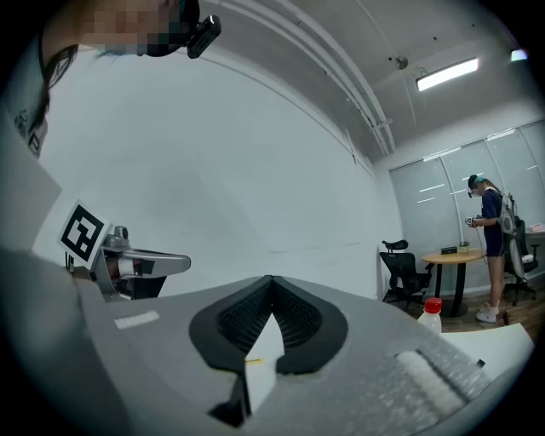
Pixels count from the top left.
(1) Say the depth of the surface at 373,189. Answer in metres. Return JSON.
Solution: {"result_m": 1.687}
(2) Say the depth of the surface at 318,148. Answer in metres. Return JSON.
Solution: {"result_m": 0.876}
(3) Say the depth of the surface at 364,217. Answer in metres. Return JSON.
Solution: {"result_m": 1.167}
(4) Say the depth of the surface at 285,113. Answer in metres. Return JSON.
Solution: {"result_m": 0.732}
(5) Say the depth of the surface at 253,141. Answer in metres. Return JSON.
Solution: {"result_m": 0.542}
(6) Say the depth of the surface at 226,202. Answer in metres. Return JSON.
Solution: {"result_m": 0.430}
